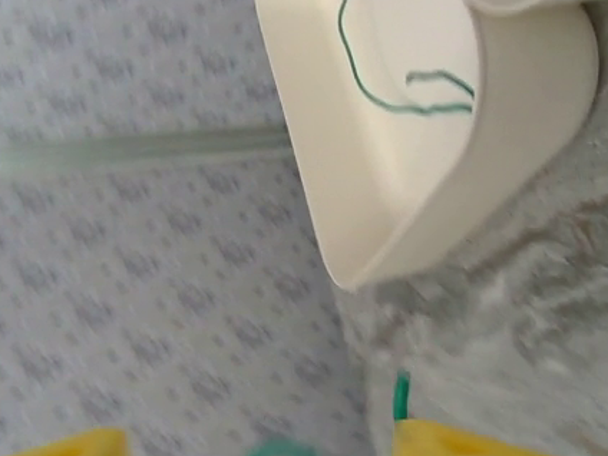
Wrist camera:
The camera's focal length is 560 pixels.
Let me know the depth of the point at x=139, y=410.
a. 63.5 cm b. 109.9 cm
a
